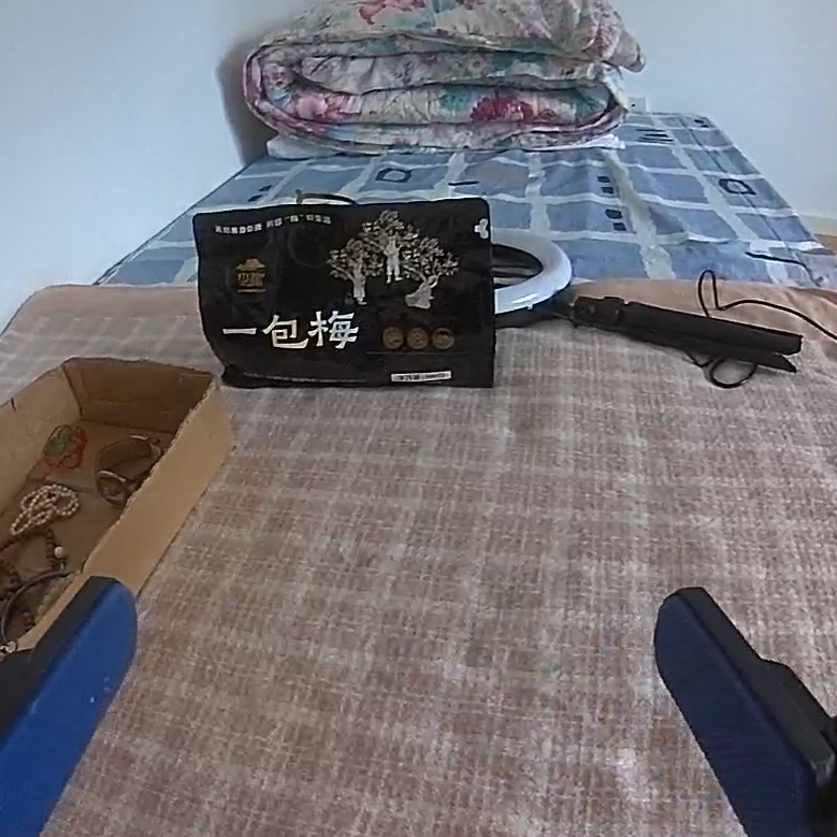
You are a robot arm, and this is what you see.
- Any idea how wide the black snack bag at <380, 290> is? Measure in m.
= 0.142
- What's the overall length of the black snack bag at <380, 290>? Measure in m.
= 0.235
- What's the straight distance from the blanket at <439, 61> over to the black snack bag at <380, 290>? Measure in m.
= 0.812
